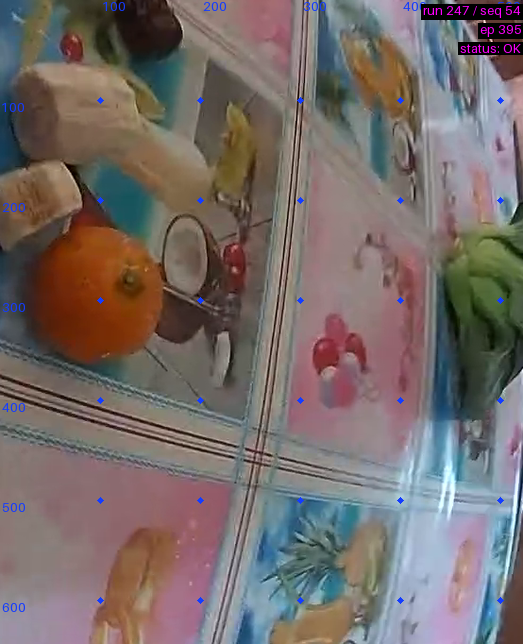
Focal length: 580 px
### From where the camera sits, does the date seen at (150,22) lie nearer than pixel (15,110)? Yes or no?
no

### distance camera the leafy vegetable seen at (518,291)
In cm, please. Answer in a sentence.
Along the camera's viewing axis, the leafy vegetable seen at (518,291) is 33 centimetres out.

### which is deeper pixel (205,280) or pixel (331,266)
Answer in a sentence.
Between pixel (205,280) and pixel (331,266), the object deeper in the scene is pixel (331,266).

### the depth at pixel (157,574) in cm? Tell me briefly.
Along the camera's viewing axis, pixel (157,574) is 16 centimetres out.

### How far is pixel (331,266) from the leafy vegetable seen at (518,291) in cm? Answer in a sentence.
The 3D distance between pixel (331,266) and the leafy vegetable seen at (518,291) comes to 15 centimetres.

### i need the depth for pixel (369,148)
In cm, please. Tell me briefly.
The picture puts pixel (369,148) at a depth of 29 centimetres.

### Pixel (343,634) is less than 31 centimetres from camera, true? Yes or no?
yes

